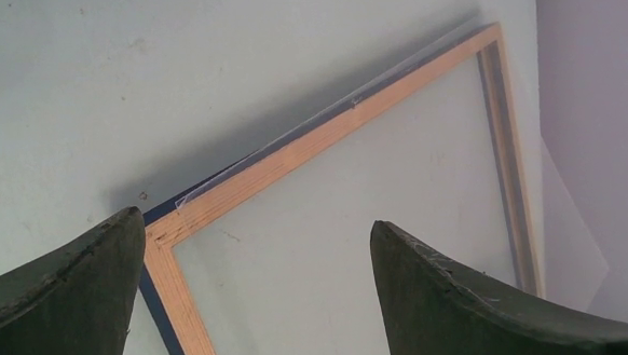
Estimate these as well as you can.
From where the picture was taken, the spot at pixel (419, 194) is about 16.0 inches away.
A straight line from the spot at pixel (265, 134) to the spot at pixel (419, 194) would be 7.2 inches long.
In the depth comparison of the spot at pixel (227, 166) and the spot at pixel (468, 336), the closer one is the spot at pixel (468, 336).
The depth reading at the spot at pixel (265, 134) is 10.6 inches.
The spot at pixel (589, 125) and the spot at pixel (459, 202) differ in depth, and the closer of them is the spot at pixel (459, 202).
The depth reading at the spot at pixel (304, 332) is 11.7 inches.
